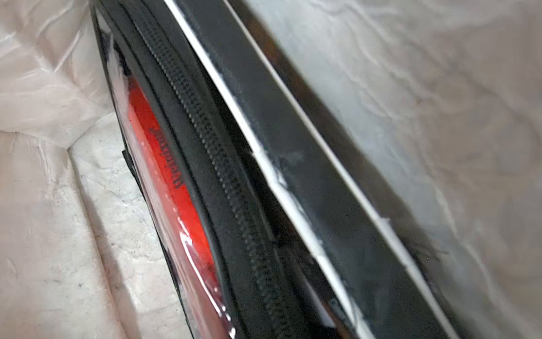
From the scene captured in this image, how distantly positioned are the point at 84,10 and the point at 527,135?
0.144 metres

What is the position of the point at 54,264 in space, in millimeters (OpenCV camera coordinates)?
(-141, 57, 185)

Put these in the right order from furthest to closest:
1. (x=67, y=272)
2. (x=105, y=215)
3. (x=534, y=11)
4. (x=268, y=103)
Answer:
1. (x=105, y=215)
2. (x=67, y=272)
3. (x=268, y=103)
4. (x=534, y=11)

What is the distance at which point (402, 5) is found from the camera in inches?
3.41

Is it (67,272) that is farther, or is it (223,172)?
(67,272)

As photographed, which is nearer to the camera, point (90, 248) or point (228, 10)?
point (228, 10)

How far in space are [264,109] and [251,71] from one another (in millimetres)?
12

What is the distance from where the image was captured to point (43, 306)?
6.78 inches

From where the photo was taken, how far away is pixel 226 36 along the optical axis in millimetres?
103

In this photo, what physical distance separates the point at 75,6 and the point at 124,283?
0.162 metres

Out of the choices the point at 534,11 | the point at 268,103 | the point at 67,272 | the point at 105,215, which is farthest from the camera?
the point at 105,215

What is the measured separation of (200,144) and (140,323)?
17.1 centimetres

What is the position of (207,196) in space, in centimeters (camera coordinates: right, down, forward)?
(-1.7, 0.7, 8.5)

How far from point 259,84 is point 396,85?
36 millimetres

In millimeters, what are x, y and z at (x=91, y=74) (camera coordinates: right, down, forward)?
(-97, -48, 166)

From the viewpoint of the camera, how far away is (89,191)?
0.221 meters

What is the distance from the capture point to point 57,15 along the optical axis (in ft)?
0.389

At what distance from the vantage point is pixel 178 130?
0.296ft

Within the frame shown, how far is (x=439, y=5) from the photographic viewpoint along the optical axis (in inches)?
3.24

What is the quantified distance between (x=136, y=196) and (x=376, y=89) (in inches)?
7.40

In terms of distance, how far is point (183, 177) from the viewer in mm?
90

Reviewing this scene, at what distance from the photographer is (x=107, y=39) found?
0.375 feet
